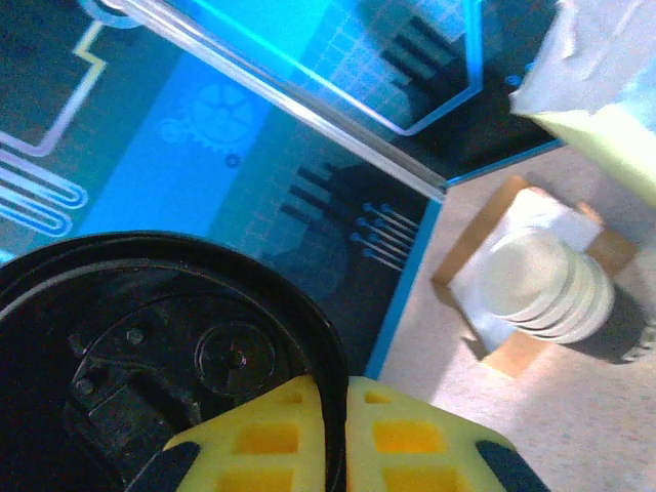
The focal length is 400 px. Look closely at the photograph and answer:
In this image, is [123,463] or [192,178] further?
[192,178]

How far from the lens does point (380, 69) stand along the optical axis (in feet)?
2.226

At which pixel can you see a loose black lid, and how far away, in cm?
(154,337), 9.8 cm

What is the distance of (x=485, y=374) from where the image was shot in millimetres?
542

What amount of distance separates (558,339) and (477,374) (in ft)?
0.741

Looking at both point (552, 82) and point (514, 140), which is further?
point (514, 140)

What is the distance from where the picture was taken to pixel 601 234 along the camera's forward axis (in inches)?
16.41

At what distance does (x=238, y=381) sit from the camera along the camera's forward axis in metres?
0.099

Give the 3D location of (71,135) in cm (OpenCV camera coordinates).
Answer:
(-44.7, -19.8, 68.7)

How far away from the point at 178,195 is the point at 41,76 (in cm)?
29.5

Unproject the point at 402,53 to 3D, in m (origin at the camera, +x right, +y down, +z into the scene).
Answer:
(0.114, -0.308, 0.626)

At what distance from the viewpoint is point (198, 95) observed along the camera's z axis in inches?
30.43

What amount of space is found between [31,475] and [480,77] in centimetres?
67.0

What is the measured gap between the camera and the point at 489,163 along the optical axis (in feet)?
2.587

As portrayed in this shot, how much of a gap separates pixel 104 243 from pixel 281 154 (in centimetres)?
77.0

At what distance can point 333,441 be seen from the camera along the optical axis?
88 millimetres

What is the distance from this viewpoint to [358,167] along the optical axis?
2.901 feet

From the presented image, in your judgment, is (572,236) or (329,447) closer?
(329,447)
